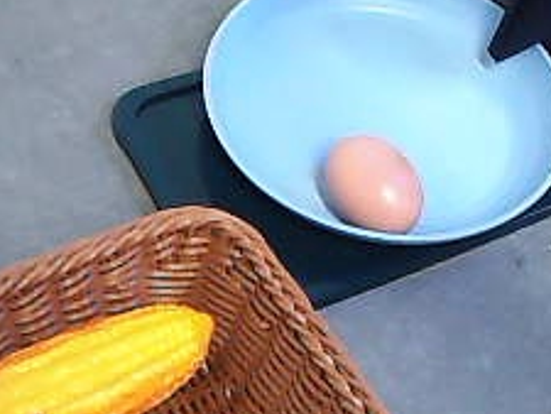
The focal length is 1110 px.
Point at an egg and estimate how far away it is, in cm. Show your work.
Pixel: (373, 189)
Endpoints: (322, 183), (419, 183)
Size in the image = 419 - 322 = 97 px
Actual size: about 5.1 cm
Depth = focal length * actual size / size in the image = 1110 * 5.1 / 97 = 58.4 cm
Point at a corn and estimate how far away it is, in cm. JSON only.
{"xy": [106, 371], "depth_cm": 45.0}
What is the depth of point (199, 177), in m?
0.586
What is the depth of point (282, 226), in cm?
57.2
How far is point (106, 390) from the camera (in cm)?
44.8
